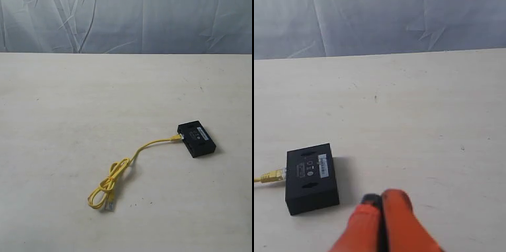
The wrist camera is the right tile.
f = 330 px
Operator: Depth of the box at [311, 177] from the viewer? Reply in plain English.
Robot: Measured from the camera, the box at [311, 177] is 35.9 centimeters away.
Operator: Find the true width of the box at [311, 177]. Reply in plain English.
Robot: In reality, the box at [311, 177] is 5.5 centimeters wide.
